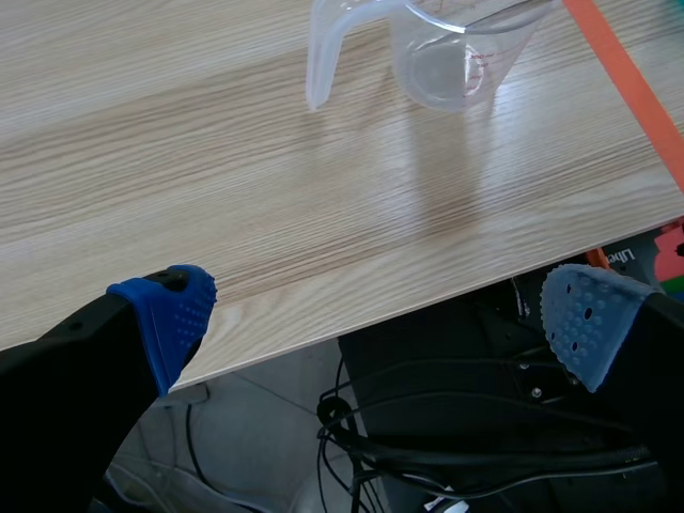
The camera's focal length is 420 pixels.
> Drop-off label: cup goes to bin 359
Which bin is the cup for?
Bin 359
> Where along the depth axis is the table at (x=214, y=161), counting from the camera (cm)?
27.8 cm
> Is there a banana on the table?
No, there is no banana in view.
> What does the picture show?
A gripper's two blue-tipped fingers are near the edge of a light wood-grain table with a clear plastic measuring cup on it, and dark equipment and cables are visible below.
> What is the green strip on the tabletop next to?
The strip on the tabletop is orange, not green, and it is next to a clear plastic cup.
